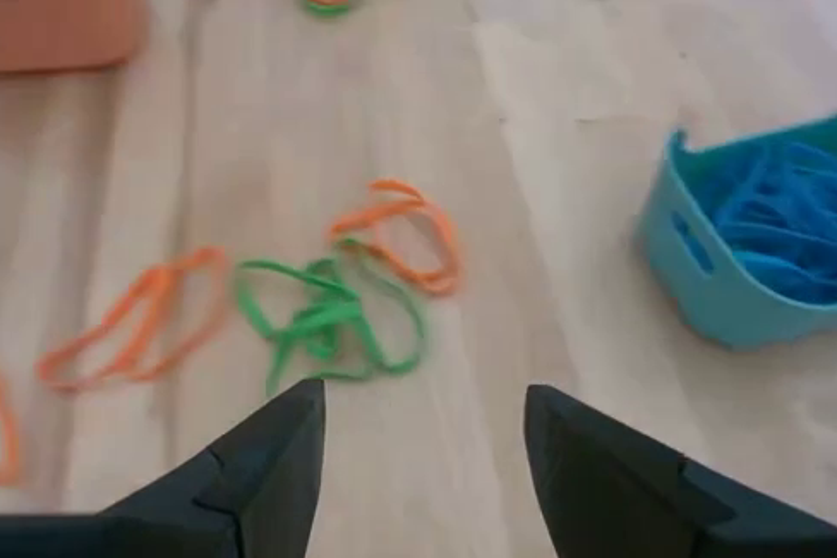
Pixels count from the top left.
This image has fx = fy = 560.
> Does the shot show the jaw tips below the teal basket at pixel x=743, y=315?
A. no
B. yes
B. yes
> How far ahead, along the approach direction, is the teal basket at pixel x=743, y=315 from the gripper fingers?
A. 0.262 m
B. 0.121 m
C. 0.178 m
B. 0.121 m
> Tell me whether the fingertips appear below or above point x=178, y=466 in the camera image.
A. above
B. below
A. above
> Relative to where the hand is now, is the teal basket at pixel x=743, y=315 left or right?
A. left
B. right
B. right
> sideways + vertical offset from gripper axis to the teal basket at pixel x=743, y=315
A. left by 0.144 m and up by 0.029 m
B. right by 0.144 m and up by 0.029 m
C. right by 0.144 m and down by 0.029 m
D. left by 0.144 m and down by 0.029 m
C. right by 0.144 m and down by 0.029 m
